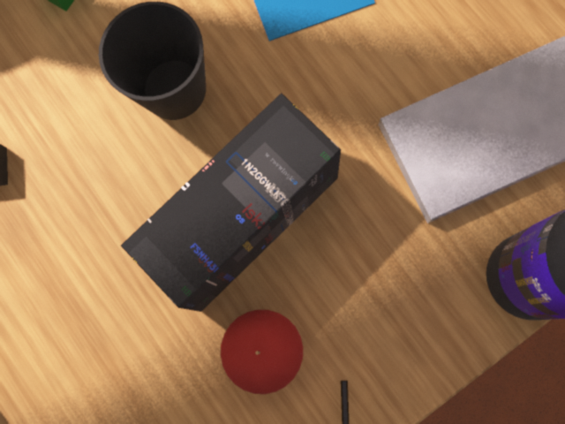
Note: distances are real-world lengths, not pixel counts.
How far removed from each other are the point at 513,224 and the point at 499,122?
0.09 meters

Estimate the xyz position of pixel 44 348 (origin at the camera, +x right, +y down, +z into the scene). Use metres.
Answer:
(-0.212, 0.122, 0.566)

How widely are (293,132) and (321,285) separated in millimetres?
148

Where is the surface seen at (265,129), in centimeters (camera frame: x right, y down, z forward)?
(-1.3, -6.4, 49.2)

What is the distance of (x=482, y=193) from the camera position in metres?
0.55

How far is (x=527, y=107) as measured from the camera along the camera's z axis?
56.0 centimetres

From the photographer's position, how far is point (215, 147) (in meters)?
0.59

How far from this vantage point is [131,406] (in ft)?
1.81

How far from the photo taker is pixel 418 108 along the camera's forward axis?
0.57 m

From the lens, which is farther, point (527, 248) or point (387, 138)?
point (387, 138)

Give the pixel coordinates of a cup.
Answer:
(155, 58)

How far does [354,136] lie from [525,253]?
0.20 meters

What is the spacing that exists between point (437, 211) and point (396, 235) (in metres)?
0.04

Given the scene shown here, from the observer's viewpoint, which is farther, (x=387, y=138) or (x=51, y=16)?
(x=51, y=16)

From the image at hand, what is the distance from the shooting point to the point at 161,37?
22.47 inches

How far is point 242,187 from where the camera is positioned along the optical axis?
48.5cm

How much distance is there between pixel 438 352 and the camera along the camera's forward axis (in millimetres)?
546
